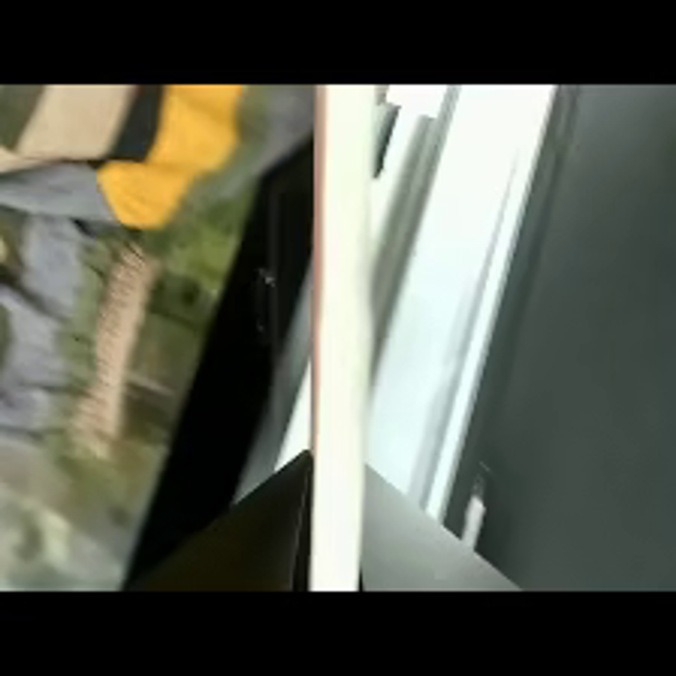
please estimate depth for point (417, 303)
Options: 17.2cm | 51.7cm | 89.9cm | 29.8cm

29.8cm

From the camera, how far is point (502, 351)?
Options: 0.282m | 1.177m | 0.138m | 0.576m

0.282m

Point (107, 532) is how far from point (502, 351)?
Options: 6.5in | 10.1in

6.5in

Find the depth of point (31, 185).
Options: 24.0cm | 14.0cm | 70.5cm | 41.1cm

24.0cm

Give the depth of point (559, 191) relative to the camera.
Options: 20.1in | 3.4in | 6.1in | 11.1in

11.1in

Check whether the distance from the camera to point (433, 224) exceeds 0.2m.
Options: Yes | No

Yes

